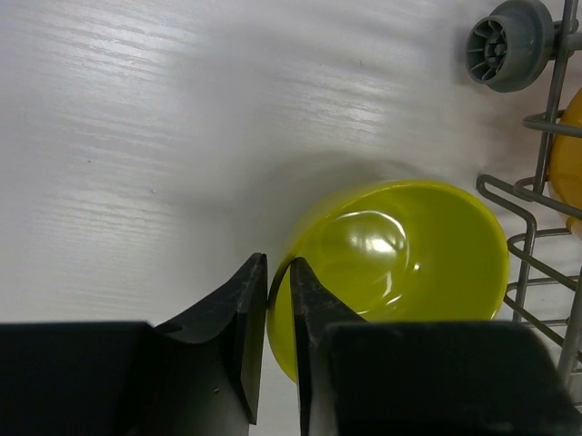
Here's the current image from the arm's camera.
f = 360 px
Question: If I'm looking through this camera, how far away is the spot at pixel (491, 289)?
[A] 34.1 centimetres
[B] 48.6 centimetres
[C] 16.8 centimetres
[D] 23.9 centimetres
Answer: C

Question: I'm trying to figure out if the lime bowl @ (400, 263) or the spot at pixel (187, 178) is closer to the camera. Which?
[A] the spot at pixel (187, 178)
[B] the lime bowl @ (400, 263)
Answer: A

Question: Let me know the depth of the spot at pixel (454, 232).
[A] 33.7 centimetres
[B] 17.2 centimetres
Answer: B

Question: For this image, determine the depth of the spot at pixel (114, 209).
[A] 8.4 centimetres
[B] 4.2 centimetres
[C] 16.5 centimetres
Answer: C

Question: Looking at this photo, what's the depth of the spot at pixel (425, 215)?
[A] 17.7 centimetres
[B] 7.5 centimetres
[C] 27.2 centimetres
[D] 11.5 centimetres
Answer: A

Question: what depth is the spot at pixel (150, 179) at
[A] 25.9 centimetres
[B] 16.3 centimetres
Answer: B

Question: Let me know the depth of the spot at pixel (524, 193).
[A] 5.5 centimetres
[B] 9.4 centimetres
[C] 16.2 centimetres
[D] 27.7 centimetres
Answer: C

